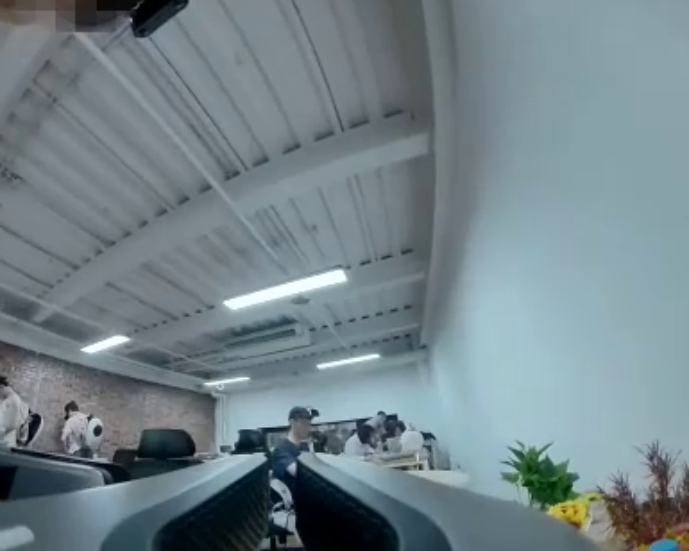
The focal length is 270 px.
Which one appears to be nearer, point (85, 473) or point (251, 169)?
point (85, 473)

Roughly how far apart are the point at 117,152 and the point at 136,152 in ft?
0.531

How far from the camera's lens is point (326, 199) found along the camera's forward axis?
2.531m

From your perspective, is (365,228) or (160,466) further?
(365,228)

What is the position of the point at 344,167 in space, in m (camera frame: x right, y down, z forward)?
(0.014, -0.750, 1.867)

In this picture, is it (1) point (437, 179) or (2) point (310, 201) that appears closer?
(1) point (437, 179)

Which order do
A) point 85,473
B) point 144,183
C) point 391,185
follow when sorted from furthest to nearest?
point 391,185 → point 144,183 → point 85,473

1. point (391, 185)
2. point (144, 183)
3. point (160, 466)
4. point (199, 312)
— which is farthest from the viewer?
point (199, 312)

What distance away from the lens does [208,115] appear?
5.369 feet

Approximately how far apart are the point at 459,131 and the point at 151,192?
2373mm

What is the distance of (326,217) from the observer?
272.3 centimetres

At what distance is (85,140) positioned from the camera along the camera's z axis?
1.387m

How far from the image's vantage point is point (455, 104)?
59.86 inches

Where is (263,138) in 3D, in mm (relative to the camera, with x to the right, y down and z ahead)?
(-563, -1046, 1904)

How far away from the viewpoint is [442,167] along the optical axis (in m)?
1.915

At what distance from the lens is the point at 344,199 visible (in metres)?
2.575

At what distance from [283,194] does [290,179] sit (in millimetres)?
133

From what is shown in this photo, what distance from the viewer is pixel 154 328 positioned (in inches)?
146.74

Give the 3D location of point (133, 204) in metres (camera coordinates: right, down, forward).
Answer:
(-1.853, -0.721, 1.980)

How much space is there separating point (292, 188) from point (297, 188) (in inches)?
1.52

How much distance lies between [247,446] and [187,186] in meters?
2.407

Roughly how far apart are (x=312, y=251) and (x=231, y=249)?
90.7 cm

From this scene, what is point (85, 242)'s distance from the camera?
6.780 ft
